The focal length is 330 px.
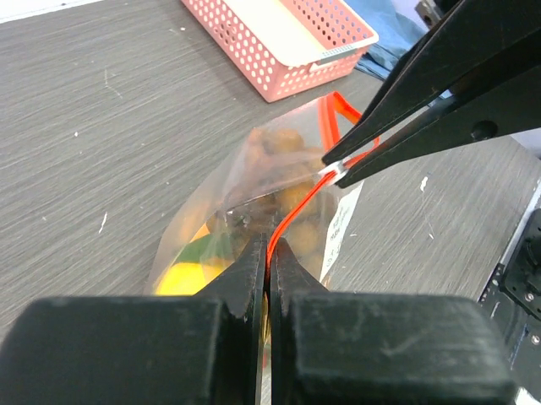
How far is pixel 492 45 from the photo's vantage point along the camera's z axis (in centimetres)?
10.7

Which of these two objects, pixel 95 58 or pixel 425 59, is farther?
pixel 95 58

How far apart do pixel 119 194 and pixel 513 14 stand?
0.368 m

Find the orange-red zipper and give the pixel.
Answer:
[291, 217]

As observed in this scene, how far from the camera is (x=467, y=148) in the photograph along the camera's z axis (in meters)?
0.588

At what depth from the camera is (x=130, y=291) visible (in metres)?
0.326

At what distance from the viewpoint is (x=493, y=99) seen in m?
0.117

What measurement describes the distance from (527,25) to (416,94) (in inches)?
1.66

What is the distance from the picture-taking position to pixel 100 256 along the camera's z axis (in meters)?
0.334

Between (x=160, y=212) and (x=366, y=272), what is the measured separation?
10.10 inches

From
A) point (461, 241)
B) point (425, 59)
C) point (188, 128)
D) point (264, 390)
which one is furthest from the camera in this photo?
point (461, 241)

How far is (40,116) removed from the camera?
0.392 meters

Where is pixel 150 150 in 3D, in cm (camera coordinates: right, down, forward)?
(-14.9, -6.6, 40.9)

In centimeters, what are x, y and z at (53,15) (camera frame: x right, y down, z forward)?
(-31.4, -27.3, 47.4)

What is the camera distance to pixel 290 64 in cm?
43.4

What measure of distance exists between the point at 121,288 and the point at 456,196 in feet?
1.612

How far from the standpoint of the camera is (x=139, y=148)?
40.6 cm

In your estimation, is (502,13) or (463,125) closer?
(502,13)
